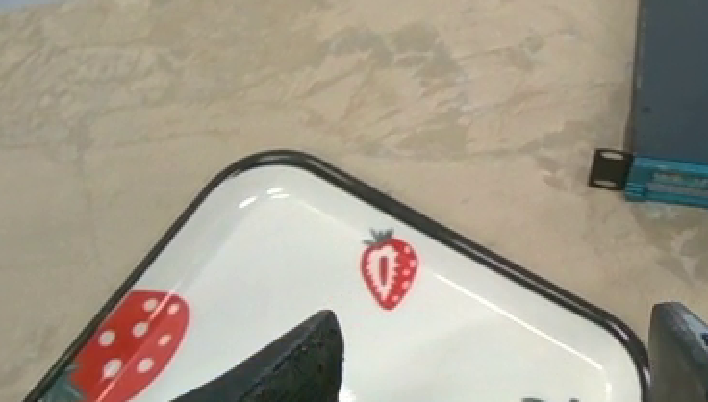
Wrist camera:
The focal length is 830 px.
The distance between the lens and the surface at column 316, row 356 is 130 mm.
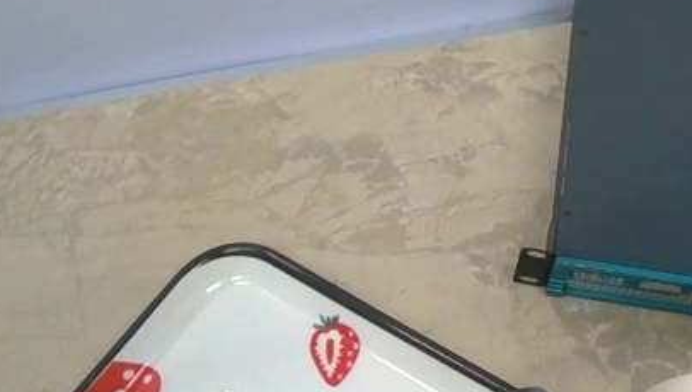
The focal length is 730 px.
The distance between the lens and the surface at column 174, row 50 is 587 mm.
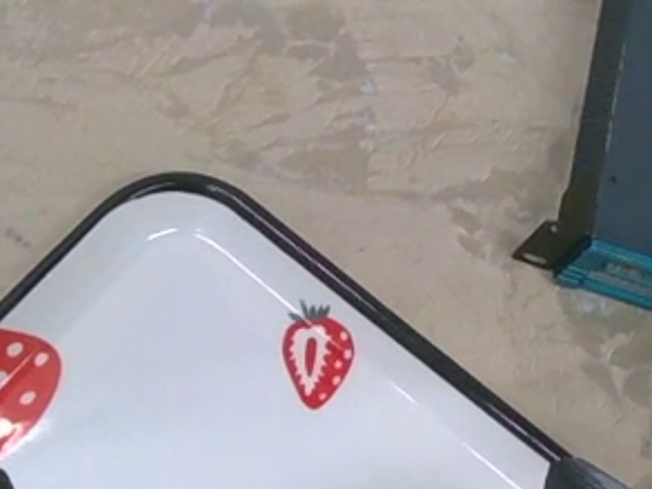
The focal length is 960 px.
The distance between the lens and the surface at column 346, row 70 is 463 mm.
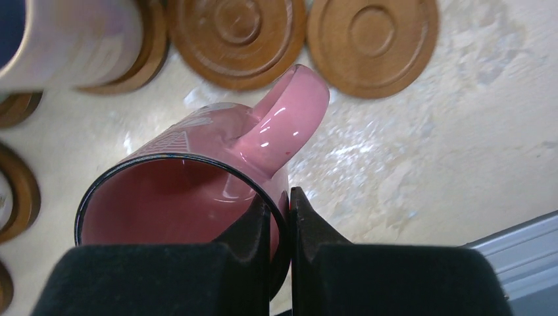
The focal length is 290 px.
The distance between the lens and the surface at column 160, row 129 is 253 mm.
